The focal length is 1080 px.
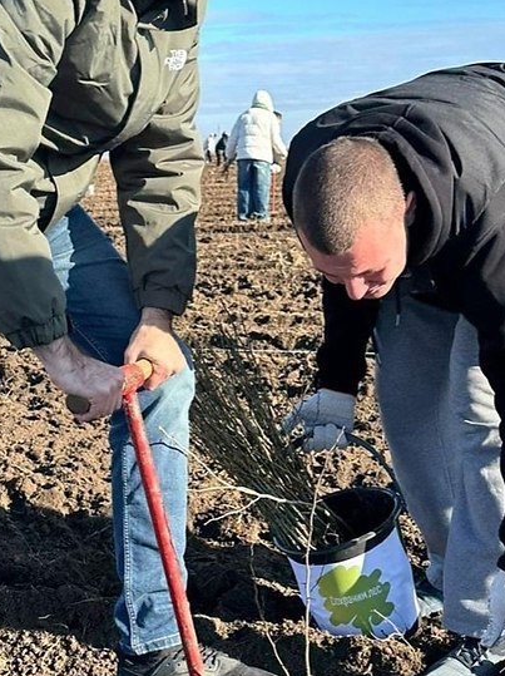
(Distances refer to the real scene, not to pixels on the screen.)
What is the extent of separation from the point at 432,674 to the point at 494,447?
1.75ft

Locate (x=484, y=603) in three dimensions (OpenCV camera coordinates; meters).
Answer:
(0.53, 0.61, 2.47)

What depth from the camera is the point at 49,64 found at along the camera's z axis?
1794mm

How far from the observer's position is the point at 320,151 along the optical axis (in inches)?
74.9

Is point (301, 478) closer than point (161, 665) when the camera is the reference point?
No

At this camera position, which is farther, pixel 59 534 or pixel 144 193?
pixel 59 534

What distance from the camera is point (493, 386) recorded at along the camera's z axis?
2094 mm

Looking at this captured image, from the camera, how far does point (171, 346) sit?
216 centimetres

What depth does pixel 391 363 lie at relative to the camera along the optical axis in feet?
8.53

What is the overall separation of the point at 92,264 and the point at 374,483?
5.72 ft

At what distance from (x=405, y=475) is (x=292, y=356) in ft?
8.23

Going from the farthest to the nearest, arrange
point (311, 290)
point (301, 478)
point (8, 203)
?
point (311, 290)
point (301, 478)
point (8, 203)

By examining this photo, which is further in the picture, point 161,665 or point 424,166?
point 161,665

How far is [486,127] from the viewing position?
2056mm

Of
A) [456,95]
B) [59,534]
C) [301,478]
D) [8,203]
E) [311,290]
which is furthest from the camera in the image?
[311,290]

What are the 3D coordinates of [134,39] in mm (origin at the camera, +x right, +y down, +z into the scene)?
(-211, -534, 1925)

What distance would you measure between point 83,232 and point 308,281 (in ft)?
16.3

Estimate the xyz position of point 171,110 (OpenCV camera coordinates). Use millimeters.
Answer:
(-168, -468, 2221)

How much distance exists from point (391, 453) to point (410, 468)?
0.19ft

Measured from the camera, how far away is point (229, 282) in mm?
7320

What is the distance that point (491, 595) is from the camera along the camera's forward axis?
234cm

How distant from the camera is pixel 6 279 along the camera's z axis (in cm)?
178

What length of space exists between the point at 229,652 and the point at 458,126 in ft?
4.66
